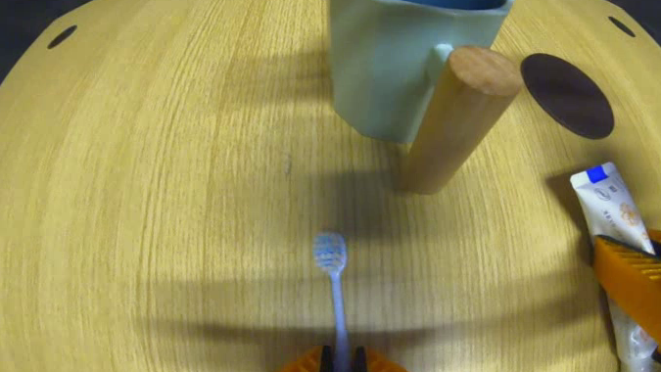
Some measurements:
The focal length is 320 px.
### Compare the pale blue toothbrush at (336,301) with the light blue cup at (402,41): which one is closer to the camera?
light blue cup

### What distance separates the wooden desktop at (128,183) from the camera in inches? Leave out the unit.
7

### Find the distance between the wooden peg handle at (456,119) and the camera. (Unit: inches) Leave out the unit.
4

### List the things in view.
Cup with wooden handle, toothbrush, white tube, orange gripper parts, wooden tabletop, dark round spots

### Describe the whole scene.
A wooden tabletop holds a pale blue-green cup with a wooden cylindrical handle, seen from above. Orange gripper fingers at the bottom hold a pale blue toothbrush, while another orange gripper part at the right is around a white tube. A dark round spot lies on the table near the cup, and smaller dark spots are near the table's far corners.

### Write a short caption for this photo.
Orange grippers hold a toothbrush and a white tube near a pale cup on a wooden table.

